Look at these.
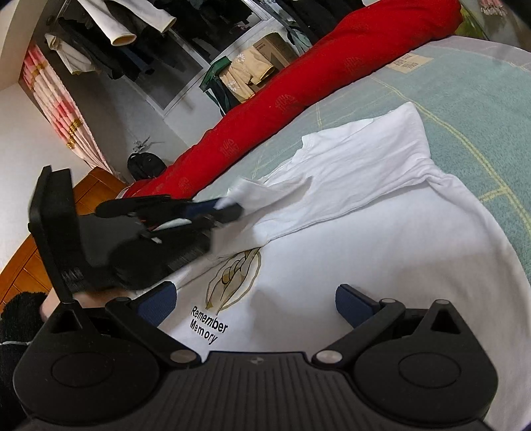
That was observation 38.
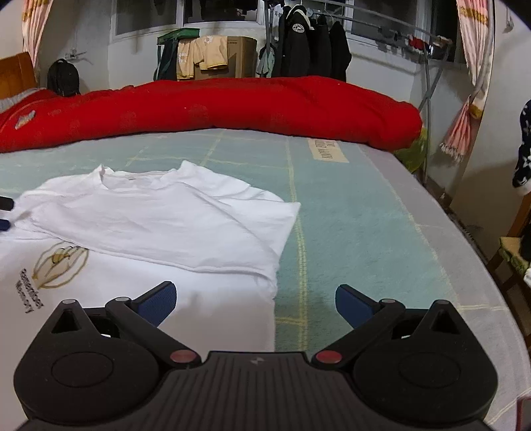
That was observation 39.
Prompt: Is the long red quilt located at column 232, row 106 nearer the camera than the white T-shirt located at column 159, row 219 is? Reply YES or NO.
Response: NO

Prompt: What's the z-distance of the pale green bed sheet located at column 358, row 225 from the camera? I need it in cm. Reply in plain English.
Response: Around 30.4 cm.

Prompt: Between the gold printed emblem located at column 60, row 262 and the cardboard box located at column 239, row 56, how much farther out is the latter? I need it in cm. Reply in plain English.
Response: The gap is 117.9 cm.

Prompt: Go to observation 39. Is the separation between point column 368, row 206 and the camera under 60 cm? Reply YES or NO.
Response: YES

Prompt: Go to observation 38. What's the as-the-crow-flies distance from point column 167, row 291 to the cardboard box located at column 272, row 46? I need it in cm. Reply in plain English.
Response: Somewhere around 178.3 cm.

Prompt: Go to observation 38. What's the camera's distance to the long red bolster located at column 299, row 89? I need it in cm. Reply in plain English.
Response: Its depth is about 51.6 cm.

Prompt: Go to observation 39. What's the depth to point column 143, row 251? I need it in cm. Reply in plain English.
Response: Estimated at 23.1 cm.

